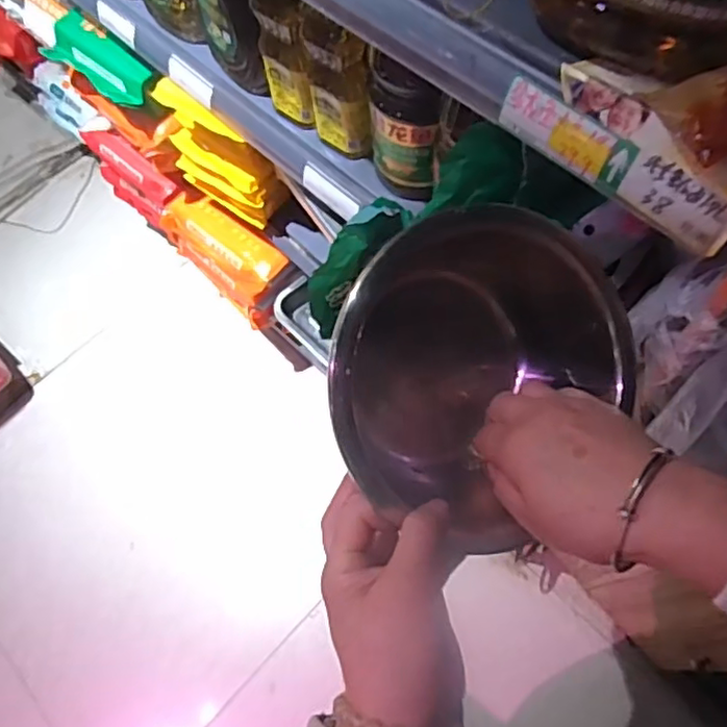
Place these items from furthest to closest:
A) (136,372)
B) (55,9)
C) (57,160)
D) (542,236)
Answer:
(57,160)
(136,372)
(55,9)
(542,236)

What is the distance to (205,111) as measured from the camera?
89.6 centimetres

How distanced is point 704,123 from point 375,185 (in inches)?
18.94

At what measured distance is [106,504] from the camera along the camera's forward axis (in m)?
1.45

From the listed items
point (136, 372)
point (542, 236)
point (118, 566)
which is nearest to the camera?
point (542, 236)

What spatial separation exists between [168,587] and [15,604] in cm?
29.1

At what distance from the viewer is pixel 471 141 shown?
1.474ft

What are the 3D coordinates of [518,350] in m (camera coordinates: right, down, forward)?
(0.106, -0.010, 0.453)

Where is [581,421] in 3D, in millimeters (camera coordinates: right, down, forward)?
(121, 31, 368)

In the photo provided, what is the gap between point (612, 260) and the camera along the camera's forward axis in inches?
19.91

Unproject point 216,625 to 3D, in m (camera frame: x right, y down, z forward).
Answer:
(-0.284, 0.503, 1.343)

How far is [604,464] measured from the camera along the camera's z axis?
1.116ft

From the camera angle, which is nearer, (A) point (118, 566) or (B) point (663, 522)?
(B) point (663, 522)

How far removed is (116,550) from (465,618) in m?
0.71

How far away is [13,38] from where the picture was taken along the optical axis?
4.595 feet

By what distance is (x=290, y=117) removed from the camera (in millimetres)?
798

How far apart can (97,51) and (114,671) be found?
111.6 centimetres

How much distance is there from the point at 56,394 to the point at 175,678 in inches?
25.47

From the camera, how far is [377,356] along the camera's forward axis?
448 mm

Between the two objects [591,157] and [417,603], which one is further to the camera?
[591,157]

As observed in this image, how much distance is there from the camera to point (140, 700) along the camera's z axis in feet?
4.24

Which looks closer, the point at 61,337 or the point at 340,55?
the point at 340,55

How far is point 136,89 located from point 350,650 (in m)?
0.96
